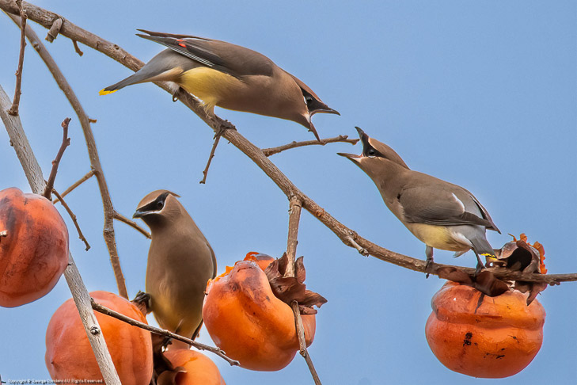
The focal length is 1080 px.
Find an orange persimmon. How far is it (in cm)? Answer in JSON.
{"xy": [483, 331], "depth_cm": 61.3}
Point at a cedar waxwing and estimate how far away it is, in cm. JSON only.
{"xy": [228, 79], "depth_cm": 80.1}
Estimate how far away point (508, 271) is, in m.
0.62
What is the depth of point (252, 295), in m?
0.58
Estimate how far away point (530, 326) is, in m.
0.62
